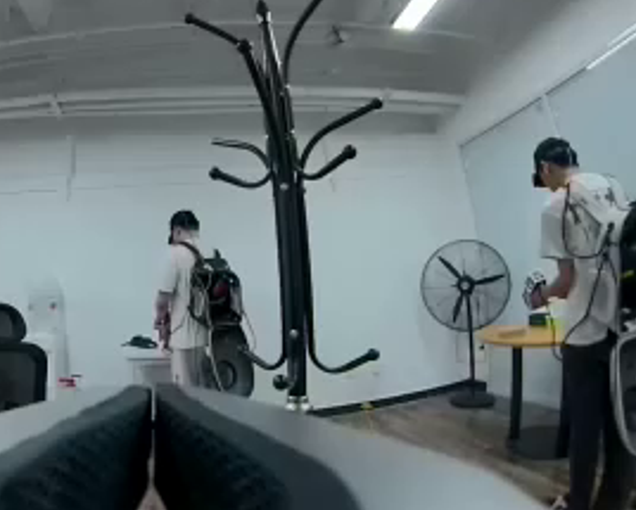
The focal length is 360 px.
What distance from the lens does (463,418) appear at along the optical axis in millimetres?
3063

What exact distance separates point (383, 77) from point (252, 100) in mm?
1487

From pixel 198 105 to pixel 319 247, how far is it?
1685 mm

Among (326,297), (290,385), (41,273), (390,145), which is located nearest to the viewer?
(290,385)

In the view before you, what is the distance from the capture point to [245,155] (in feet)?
10.847

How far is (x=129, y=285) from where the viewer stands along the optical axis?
2766 millimetres

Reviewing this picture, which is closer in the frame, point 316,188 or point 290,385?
point 290,385

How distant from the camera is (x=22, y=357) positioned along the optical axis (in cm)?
95.0

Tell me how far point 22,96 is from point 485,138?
4.483m

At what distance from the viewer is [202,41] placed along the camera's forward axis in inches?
114.97

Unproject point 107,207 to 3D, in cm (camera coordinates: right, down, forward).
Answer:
(-181.5, -40.1, 276.7)

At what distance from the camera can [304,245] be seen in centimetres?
63.8

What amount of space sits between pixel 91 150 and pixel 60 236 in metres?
0.886

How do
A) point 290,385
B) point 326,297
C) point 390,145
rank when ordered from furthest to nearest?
point 390,145 > point 326,297 > point 290,385

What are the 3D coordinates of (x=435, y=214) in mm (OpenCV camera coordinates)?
(1199, -385, 3882)

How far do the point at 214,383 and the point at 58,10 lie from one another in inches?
134.48

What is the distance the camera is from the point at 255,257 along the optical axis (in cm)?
320.3

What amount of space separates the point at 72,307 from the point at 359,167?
3028 millimetres

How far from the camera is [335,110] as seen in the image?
341.6 centimetres

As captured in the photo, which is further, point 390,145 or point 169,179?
point 390,145

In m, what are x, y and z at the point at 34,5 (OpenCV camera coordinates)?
(-2.195, -2.155, 1.909)

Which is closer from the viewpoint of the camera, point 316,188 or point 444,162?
point 316,188

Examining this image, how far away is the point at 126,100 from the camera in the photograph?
97.31 inches
